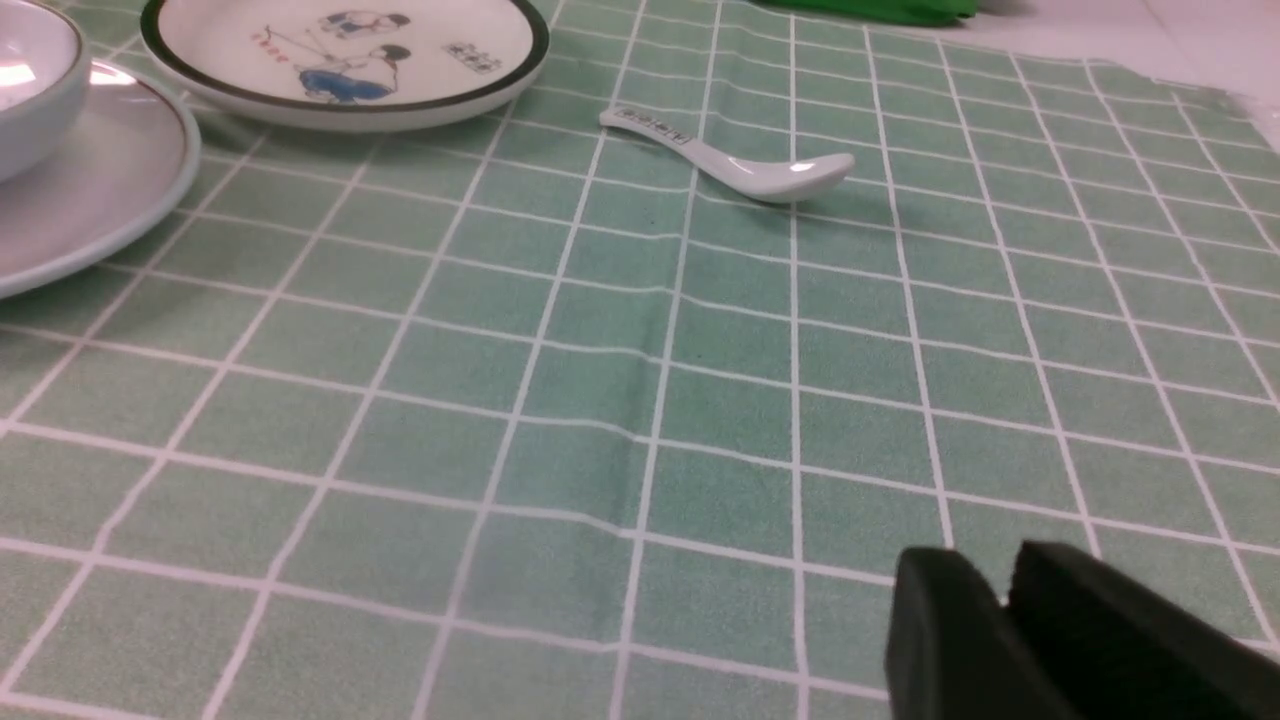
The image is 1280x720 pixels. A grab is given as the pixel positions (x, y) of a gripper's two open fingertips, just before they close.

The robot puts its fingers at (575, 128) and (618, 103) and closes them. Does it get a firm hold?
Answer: No

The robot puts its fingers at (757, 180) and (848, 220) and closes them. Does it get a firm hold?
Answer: No

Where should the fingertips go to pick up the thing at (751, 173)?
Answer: [[662, 184], [736, 142]]

